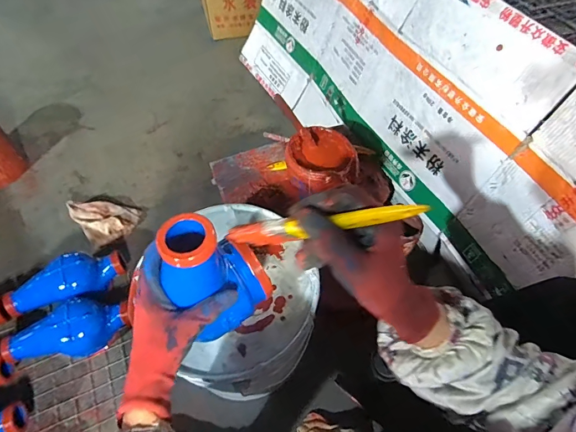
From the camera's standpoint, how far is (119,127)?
1.311 meters

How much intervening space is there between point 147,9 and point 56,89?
519mm

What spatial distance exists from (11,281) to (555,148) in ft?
4.086

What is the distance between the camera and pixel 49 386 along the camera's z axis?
0.841m

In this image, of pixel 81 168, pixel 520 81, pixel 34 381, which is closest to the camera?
pixel 520 81

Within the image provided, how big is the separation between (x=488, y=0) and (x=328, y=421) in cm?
88.1

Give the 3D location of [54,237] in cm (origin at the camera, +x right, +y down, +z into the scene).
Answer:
(-64.2, 6.0, 106.6)

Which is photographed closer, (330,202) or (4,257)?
(330,202)

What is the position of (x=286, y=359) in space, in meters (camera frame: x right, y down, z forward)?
(-0.002, 0.252, 0.654)

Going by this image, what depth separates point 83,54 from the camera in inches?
57.15

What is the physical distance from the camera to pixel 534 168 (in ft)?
2.123

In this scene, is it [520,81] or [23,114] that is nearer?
[520,81]

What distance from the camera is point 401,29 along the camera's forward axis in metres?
0.826

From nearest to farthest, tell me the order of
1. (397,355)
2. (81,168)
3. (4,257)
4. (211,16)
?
(397,355)
(4,257)
(81,168)
(211,16)

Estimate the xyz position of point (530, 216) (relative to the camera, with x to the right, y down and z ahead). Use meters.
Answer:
(0.450, 0.000, 0.665)

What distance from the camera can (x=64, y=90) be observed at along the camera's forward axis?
4.505 ft

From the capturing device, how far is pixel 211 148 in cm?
120.4

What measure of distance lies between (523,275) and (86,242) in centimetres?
107.4

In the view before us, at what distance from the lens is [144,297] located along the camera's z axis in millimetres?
418

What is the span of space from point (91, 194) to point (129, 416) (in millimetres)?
939

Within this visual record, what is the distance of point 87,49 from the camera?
146.3 cm

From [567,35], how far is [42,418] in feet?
5.796

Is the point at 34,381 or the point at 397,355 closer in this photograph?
the point at 397,355
